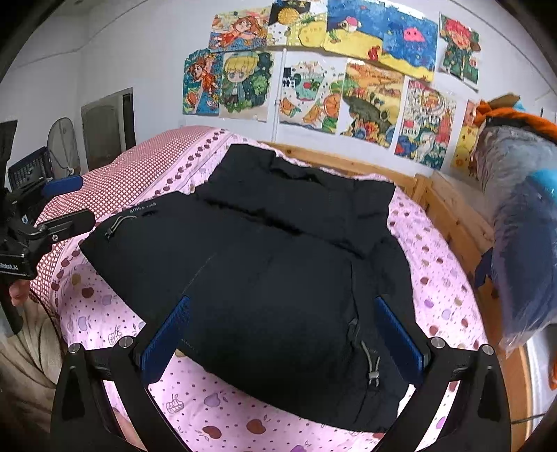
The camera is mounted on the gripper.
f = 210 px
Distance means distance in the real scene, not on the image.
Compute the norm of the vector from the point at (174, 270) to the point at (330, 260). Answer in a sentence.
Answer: The real-world distance between the point at (174, 270) and the point at (330, 260) is approximately 22.0 cm.
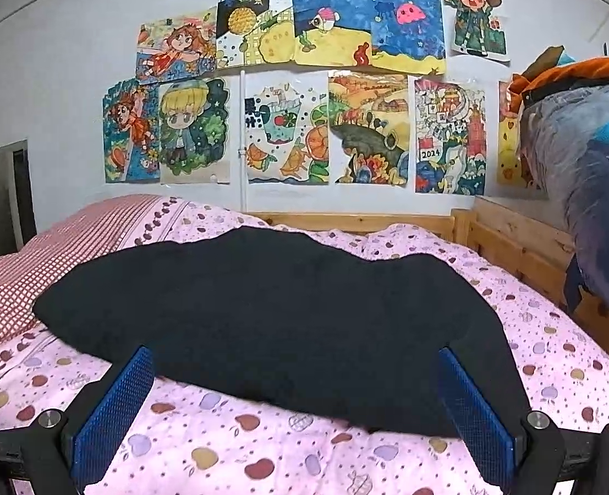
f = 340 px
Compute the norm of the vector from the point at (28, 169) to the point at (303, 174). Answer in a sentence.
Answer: The real-world distance between the point at (28, 169) and the point at (303, 174) is approximately 122.2 cm.
